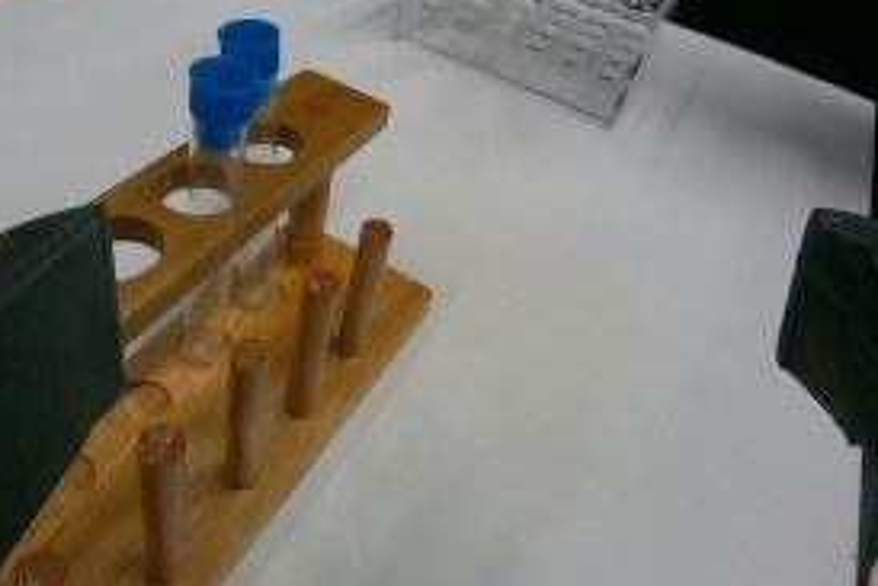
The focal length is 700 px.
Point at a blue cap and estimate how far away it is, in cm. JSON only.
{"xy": [225, 88], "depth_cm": 17.1}
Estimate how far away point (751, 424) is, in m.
0.27
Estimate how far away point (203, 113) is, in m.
0.16
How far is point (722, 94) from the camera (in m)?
0.48
